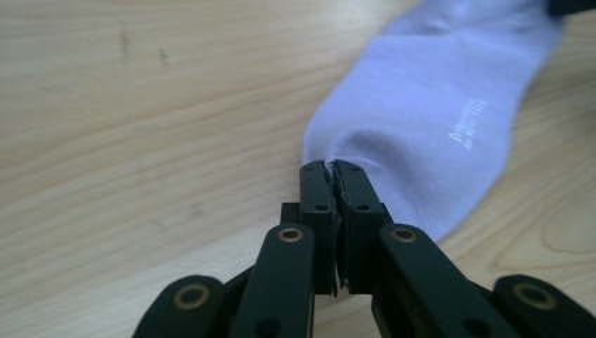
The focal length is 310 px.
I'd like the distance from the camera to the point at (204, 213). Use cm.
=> It's 13.7 cm away.
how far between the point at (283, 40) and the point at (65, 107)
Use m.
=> About 0.126 m.
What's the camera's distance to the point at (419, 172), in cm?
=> Depth: 12.6 cm.
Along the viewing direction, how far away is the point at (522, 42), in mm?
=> Somewhere near 190 mm.
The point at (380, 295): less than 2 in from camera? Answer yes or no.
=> No.
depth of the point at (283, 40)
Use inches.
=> Close to 7.5 in.
